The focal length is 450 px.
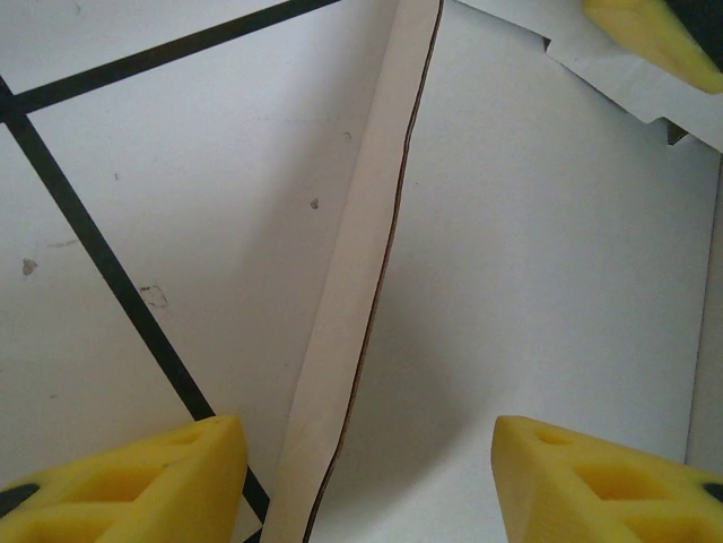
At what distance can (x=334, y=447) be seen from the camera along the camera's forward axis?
10.0 cm

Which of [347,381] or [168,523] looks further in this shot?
[347,381]

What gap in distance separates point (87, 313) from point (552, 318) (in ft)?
0.377

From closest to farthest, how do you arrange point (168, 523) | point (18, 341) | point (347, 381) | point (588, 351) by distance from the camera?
1. point (168, 523)
2. point (18, 341)
3. point (347, 381)
4. point (588, 351)

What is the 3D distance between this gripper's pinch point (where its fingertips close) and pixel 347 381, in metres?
0.014

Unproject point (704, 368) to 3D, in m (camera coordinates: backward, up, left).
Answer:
(-0.147, -0.031, -0.114)

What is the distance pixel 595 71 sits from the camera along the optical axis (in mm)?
132

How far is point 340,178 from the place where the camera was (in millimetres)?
106

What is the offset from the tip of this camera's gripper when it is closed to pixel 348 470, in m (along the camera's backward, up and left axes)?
(-0.009, -0.011, 0.004)

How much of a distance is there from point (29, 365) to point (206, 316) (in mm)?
33

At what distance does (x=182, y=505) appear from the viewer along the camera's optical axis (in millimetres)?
65

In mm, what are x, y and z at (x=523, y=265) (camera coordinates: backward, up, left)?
(-123, 2, -45)

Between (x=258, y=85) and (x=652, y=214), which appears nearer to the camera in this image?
(x=258, y=85)

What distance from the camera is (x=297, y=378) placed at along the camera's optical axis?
100 millimetres

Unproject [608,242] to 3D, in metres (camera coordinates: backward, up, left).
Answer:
(-0.135, 0.010, -0.076)

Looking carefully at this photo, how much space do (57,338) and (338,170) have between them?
0.223 ft

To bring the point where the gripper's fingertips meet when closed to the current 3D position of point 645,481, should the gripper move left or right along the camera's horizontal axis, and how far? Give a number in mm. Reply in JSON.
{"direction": "right", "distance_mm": 42}

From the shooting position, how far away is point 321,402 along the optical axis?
3.99 inches

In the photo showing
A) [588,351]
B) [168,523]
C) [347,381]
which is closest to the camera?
[168,523]

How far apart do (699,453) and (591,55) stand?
12.9 centimetres

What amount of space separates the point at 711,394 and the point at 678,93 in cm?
9.6

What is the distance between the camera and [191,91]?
0.096 meters

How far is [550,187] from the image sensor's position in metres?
0.128

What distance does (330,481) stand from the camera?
101mm

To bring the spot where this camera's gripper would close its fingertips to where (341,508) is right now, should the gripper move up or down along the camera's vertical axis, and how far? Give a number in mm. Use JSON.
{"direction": "down", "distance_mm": 19}

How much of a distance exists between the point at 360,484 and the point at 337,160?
0.076 metres

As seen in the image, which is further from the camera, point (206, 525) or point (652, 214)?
point (652, 214)
